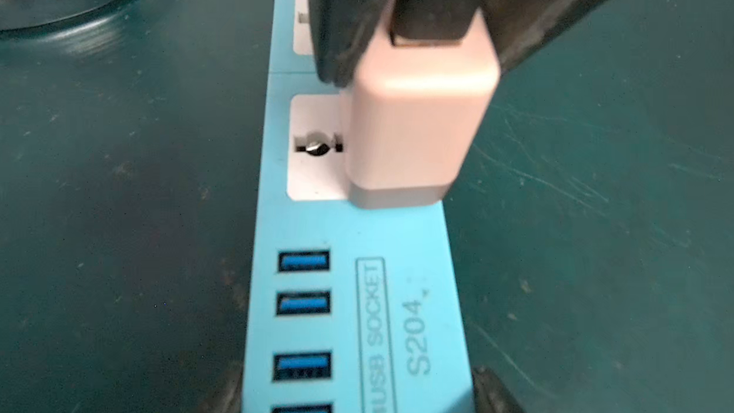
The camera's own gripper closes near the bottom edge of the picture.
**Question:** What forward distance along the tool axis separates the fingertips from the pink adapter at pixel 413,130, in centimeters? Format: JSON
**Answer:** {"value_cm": 0.9}

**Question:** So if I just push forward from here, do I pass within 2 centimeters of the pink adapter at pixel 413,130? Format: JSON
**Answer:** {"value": false}

